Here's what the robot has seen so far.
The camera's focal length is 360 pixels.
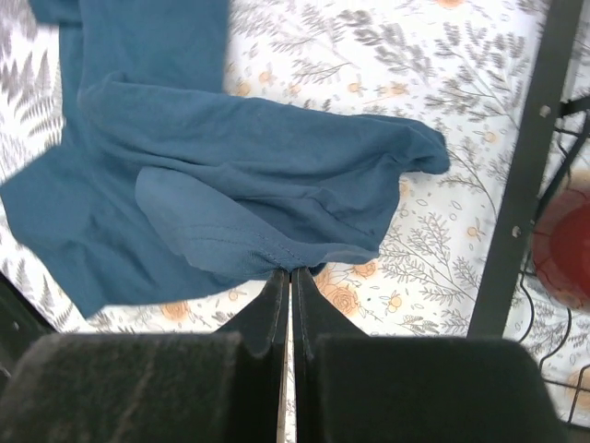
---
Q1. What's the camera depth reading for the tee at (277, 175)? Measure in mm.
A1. 322 mm.

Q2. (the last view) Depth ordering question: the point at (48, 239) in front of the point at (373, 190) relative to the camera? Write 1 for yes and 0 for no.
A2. 0

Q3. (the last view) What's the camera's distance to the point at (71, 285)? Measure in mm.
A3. 379 mm.

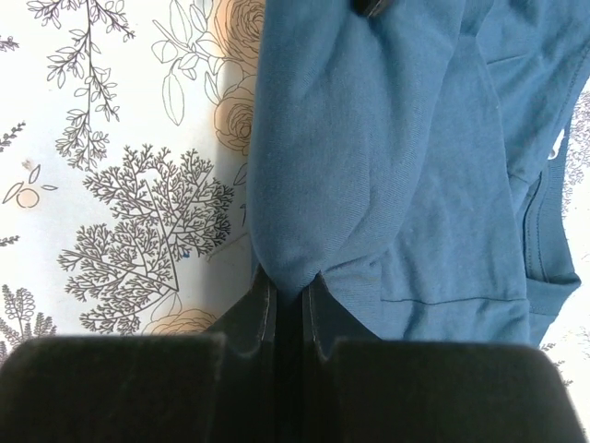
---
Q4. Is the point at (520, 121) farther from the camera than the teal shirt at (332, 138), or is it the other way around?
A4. The point at (520, 121).

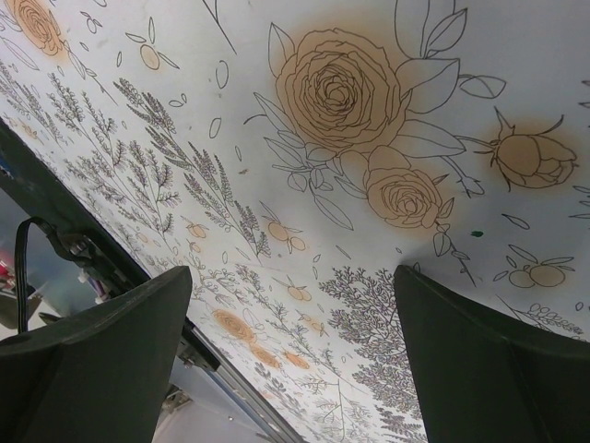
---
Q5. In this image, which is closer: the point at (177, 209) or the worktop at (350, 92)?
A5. The worktop at (350, 92).

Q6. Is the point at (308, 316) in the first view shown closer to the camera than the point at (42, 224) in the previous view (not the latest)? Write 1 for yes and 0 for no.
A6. 1

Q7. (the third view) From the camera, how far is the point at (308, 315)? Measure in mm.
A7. 214 mm.

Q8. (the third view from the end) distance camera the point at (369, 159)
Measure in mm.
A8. 318 mm.

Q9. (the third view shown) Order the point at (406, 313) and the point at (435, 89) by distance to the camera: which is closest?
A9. The point at (435, 89).

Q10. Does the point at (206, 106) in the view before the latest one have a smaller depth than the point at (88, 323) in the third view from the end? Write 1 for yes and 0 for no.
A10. 1

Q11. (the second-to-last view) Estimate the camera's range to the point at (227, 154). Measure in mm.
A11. 159 mm.

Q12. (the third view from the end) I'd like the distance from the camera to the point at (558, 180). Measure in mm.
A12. 265 mm.

